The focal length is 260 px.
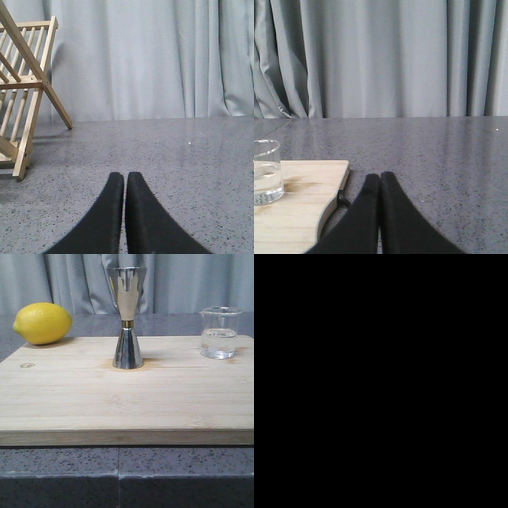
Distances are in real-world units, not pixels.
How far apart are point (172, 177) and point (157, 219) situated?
1.054 ft

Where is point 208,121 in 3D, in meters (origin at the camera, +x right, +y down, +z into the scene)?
(0.204, -0.013, 0.658)

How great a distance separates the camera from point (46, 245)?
270 millimetres

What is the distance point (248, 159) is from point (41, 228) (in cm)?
33.1

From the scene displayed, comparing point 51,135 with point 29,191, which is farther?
point 51,135

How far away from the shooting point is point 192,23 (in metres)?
0.65

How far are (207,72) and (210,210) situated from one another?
1.459 ft

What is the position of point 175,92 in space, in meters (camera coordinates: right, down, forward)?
(0.131, -0.093, 0.697)

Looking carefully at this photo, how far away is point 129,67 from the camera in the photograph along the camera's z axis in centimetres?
70.3

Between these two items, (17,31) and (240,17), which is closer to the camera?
(17,31)

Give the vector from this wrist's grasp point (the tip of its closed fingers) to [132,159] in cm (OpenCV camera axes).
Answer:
(1.1, 2.8, 34.7)

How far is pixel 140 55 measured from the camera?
0.68 metres

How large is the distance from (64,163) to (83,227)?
1.330ft

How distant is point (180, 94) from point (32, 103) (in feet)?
1.30

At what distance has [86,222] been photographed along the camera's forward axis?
0.08 m

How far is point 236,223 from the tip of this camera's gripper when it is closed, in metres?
0.22

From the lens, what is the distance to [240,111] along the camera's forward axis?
2.304ft

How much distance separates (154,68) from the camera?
681 millimetres

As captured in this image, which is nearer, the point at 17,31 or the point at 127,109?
the point at 17,31

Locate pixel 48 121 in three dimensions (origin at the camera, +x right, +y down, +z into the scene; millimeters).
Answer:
(-222, -16, 741)

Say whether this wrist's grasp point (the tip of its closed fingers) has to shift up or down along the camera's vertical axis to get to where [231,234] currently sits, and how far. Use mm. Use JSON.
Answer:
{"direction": "down", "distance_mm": 79}

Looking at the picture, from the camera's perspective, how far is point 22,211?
330 millimetres

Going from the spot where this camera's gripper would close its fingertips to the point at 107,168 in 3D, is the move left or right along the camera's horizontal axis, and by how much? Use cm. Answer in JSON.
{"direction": "left", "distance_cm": 3.2}

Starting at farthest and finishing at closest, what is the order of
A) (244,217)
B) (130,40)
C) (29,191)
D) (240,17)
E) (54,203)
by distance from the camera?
(130,40) → (240,17) → (29,191) → (54,203) → (244,217)

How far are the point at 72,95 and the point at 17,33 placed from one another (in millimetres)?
330

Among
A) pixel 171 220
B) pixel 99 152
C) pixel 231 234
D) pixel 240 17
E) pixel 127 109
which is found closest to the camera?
pixel 171 220

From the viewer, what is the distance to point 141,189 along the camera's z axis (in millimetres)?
96
